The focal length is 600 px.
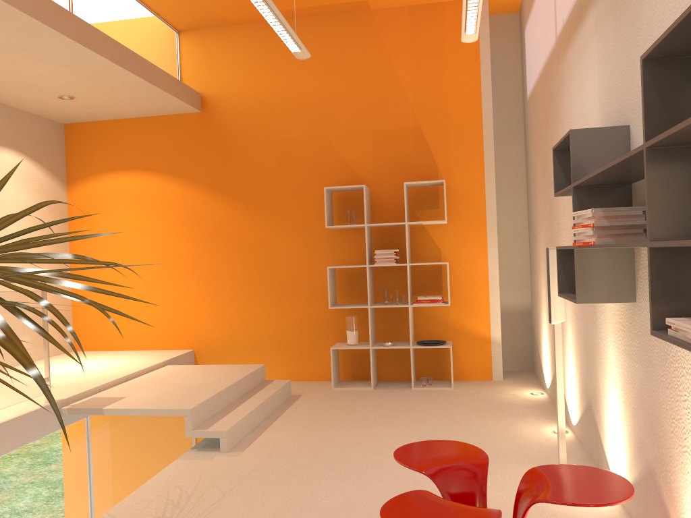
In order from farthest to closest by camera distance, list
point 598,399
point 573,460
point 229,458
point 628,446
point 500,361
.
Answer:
point 500,361 > point 229,458 > point 573,460 > point 598,399 > point 628,446

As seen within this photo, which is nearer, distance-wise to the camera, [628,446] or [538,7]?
[628,446]

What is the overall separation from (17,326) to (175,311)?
2.65m

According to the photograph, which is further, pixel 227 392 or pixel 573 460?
pixel 227 392

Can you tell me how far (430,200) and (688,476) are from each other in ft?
13.9

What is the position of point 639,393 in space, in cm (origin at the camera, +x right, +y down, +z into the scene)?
(131, 60, 267)

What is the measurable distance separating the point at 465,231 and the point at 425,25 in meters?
2.14

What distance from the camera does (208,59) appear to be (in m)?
6.51

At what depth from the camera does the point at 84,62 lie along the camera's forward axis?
4.80 meters

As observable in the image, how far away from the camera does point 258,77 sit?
6414mm

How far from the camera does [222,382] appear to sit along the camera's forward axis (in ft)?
16.4

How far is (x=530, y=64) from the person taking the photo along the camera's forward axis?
18.5 ft

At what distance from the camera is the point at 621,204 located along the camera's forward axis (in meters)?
2.66

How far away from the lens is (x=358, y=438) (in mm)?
4310

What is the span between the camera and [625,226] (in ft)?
7.71

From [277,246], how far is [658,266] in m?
4.99

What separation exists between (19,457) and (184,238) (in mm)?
3058

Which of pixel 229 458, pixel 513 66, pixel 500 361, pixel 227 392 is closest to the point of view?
pixel 229 458

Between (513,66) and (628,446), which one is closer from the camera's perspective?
(628,446)

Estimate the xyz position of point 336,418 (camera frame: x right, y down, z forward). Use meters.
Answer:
(-0.07, 1.29, 4.85)

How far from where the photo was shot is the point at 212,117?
651 centimetres

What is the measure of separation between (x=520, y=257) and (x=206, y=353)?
3563mm

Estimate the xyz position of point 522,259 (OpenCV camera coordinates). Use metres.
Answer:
(1.91, 0.00, 6.44)
